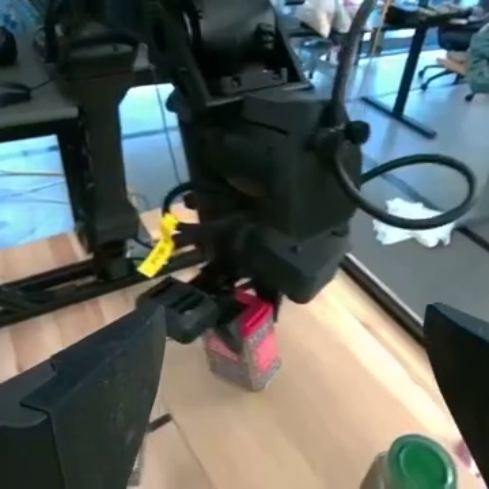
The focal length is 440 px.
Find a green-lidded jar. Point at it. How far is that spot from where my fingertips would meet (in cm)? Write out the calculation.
Where the fingertips would meet: pixel (297, 322), depth ~ 10.9 cm
Green-lidded jar: pixel (417, 466), depth ~ 27.9 cm
Ahead = object depth - fingertip depth = 27.9 - 10.9 = 17.0 cm
Right of the fingertips ~ 9.4 cm
Down from the fingertips ~ 12.2 cm
Total distance = sqrt(ahead**2 + right**2 + down**2) = sqrt(17.0**2 + 9.4**2 + 12.2**2) = 22.9 cm
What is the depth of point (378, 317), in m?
0.719
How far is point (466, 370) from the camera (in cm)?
8.7
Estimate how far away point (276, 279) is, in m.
0.307
